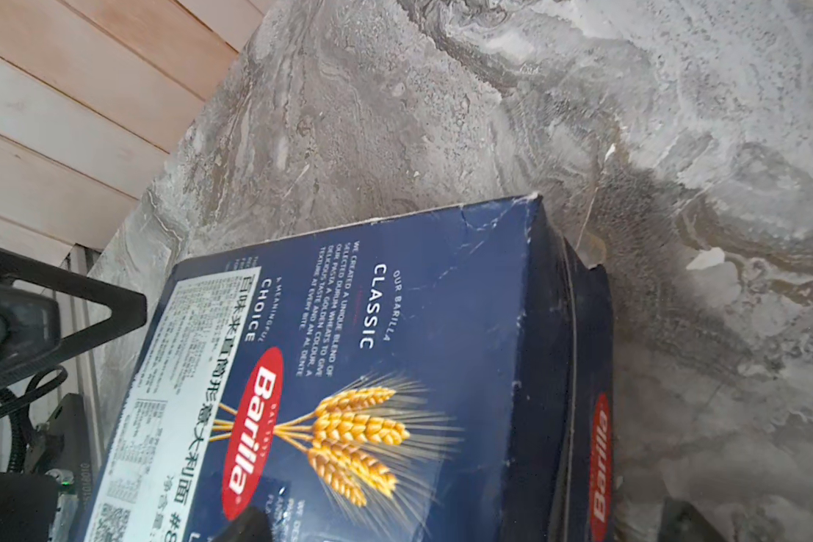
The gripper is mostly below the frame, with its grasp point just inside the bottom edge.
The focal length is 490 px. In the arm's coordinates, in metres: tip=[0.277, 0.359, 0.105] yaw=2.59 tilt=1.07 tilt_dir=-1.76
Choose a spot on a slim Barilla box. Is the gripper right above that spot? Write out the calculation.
Slim Barilla box: at (371, 380)
Going straight down, the gripper lands at: (535, 536)
Error right in the picture ≈ -0.046 m
Error up in the picture ≈ 0.039 m
Picture right, in the arm's axes = (cos(yaw), sin(yaw)) = (cos(2.59), sin(2.59)) = (-0.852, 0.524)
Picture up, in the arm's axes = (-sin(yaw), cos(yaw)) = (-0.524, -0.852)
Move = error right × picture right + error up × picture up = -0.046 × (-0.852, 0.524) + 0.039 × (-0.524, -0.852) = (0.019, -0.057) m
New position = tip + move = (0.277, 0.359) + (0.019, -0.057) = (0.296, 0.302) m
Length of the move = √(0.019² + (-0.057)²) = 0.060 m
Lined up (within 0.02 m)? 0.060 ≥ 0.02, so no
